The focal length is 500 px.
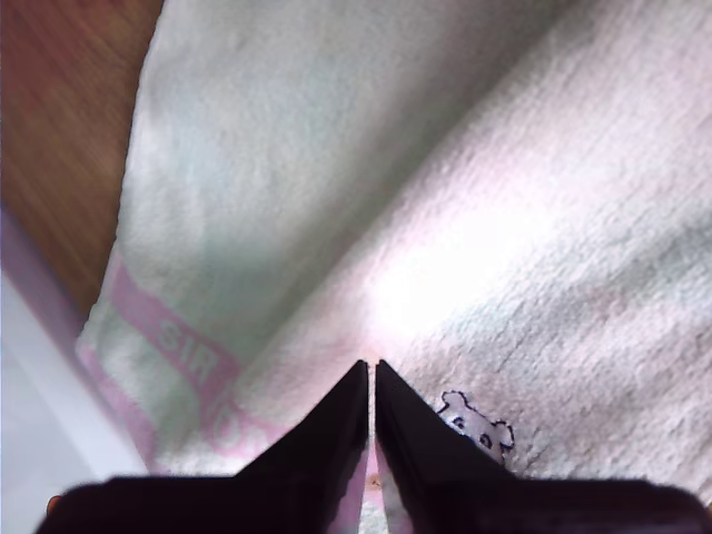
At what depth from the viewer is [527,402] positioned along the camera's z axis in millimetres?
131

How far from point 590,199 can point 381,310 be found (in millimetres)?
60

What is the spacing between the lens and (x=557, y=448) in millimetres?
129

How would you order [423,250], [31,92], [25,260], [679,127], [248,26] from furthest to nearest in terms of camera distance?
[25,260]
[31,92]
[248,26]
[423,250]
[679,127]

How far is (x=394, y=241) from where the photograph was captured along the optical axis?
0.443 ft

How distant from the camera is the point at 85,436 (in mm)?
240

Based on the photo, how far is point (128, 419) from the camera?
0.672ft

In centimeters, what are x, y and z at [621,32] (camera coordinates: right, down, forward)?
(5.4, -5.0, 10.6)

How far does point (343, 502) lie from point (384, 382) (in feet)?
0.10

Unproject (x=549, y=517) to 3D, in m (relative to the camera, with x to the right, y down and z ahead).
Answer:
(0.019, 0.025, 0.052)

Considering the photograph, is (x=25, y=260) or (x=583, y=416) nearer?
(x=583, y=416)

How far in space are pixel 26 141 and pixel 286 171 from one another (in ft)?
0.47

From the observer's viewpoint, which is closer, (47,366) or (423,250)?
(423,250)

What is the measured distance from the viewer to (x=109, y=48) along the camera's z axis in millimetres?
190

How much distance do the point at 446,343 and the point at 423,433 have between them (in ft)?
0.17

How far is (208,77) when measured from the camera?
0.17 m

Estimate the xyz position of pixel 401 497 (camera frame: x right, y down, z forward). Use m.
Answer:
(0.007, 0.041, 0.091)

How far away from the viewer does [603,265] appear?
0.395 feet

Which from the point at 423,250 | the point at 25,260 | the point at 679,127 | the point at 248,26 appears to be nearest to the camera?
the point at 679,127

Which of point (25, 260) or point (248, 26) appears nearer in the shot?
point (248, 26)

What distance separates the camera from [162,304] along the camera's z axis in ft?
0.64

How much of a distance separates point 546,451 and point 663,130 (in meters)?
0.08

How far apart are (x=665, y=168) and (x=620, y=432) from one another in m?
0.06
